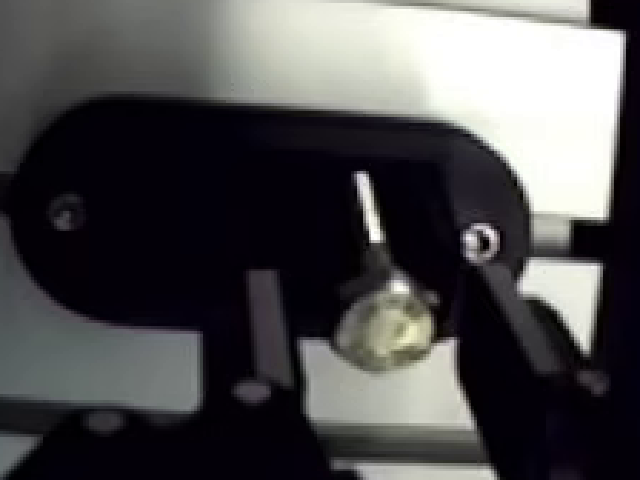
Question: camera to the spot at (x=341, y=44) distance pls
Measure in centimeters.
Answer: The spot at (x=341, y=44) sits about 21 cm away.

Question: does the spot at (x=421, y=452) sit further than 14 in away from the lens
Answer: No.

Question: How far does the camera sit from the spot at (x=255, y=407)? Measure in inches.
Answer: Looks like 5 in.

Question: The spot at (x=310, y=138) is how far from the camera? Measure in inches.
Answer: About 8 in from the camera.

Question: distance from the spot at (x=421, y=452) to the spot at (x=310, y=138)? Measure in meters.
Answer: Roughly 0.08 m in a straight line.

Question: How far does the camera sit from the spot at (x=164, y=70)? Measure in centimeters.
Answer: Close to 21 cm.

